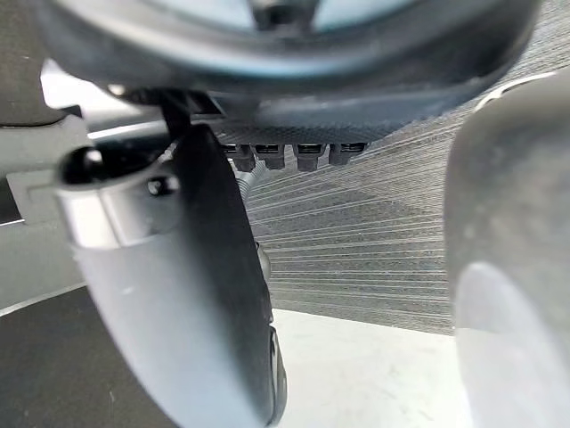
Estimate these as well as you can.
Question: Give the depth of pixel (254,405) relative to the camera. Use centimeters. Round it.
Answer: Pixel (254,405) sits about 7cm away.

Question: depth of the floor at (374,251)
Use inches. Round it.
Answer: About 29in from the camera.

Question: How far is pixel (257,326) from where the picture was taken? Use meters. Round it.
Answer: 0.07m or so.

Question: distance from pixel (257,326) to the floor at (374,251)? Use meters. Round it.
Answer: Straight line: 0.70m.

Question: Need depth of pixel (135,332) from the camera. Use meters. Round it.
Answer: It's about 0.05m away.

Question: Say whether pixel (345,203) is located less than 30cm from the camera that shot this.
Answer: no

